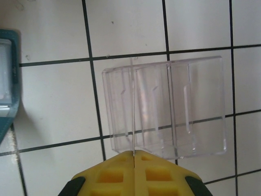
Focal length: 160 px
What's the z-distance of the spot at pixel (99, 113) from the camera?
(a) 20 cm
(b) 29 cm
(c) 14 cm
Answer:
(a) 20 cm
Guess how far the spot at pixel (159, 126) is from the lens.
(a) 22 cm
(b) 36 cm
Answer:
(a) 22 cm
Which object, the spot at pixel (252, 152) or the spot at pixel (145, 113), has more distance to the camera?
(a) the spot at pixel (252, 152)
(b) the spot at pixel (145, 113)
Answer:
(a) the spot at pixel (252, 152)
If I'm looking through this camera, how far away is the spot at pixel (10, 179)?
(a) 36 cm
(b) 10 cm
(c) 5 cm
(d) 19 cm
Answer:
(d) 19 cm
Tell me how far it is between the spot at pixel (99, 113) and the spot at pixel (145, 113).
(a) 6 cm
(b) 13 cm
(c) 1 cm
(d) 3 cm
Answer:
(a) 6 cm
